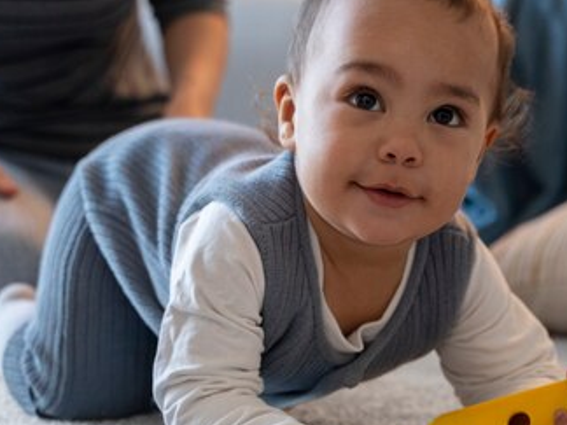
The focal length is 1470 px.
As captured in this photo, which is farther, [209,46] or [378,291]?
[209,46]

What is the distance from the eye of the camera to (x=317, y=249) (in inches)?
37.2

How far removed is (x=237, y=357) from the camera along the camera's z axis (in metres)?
0.91

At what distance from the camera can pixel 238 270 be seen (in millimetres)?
910

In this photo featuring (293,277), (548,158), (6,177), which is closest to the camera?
(293,277)

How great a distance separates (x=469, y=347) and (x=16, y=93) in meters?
0.68

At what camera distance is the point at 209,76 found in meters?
1.52

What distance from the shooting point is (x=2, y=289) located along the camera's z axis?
4.51 ft

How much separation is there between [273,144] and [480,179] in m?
0.72

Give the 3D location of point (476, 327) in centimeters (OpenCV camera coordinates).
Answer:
(13, 8, 101)

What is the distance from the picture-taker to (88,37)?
153cm

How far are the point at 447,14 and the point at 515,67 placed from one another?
938 millimetres

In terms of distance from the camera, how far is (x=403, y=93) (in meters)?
0.88

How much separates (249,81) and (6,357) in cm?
96

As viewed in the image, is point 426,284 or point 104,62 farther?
point 104,62

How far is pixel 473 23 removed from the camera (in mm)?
899

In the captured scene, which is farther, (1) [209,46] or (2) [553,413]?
(1) [209,46]

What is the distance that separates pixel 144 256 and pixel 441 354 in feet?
0.73

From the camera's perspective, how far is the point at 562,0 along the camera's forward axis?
178cm

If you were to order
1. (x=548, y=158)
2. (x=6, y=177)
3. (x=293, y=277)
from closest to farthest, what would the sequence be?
(x=293, y=277) < (x=6, y=177) < (x=548, y=158)

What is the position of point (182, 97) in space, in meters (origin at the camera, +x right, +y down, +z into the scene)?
(-0.10, -0.12, 1.48)

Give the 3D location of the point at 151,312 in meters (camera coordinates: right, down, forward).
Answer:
(-0.09, 0.07, 1.04)

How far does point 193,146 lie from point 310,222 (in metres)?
0.17
